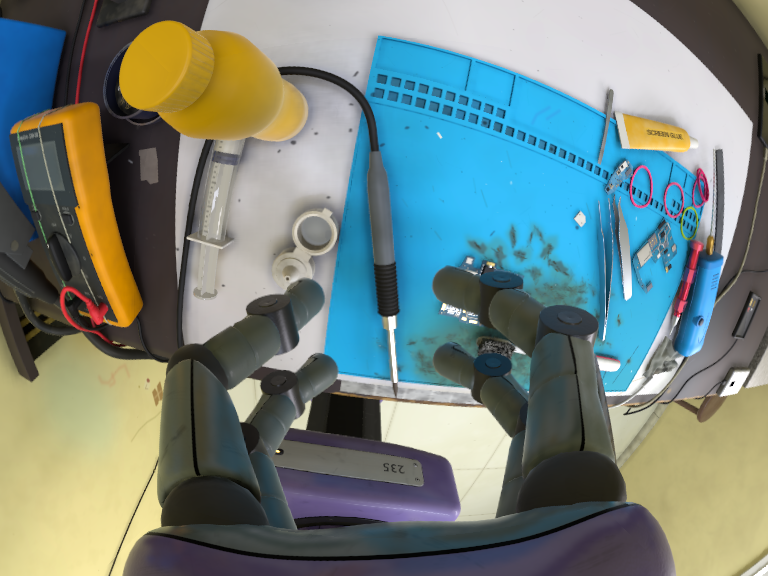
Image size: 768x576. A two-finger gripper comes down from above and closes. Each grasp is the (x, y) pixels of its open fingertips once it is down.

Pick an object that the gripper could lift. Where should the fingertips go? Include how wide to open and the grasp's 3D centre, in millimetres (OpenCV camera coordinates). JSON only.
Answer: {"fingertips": [[655, 109], [659, 162]], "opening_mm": 48, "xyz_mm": [240, -133, 183]}

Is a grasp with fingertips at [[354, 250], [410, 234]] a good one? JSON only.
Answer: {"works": true}

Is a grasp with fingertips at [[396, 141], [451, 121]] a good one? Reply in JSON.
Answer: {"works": false, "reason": "misses"}

